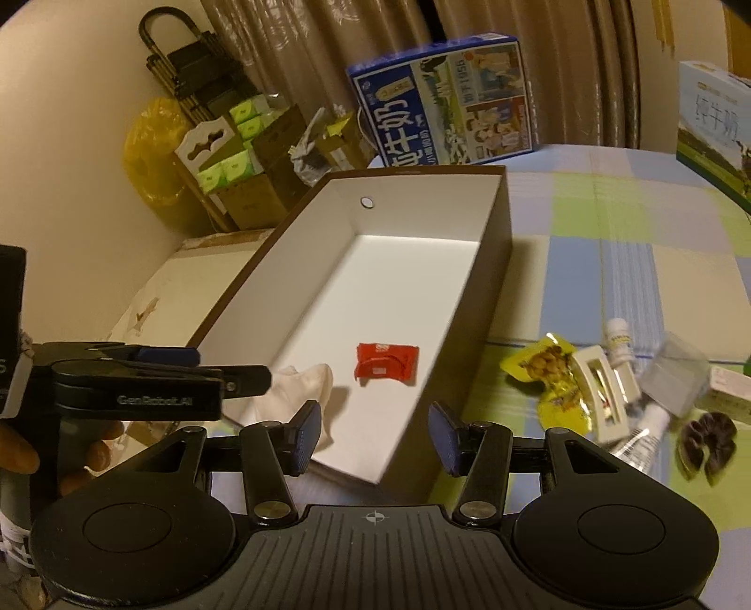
<question>For a 7 cm opening, is the red candy wrapper narrow enough?
A) Yes
B) No</question>
<answer>A)</answer>
<question>length the red candy wrapper please
A) 3 cm
B) 2 cm
C) 1 cm
D) 6 cm</question>
<answer>D)</answer>
<question>camera to the red candy wrapper distance pls
A) 35 cm
B) 11 cm
C) 20 cm
D) 6 cm</question>
<answer>A)</answer>
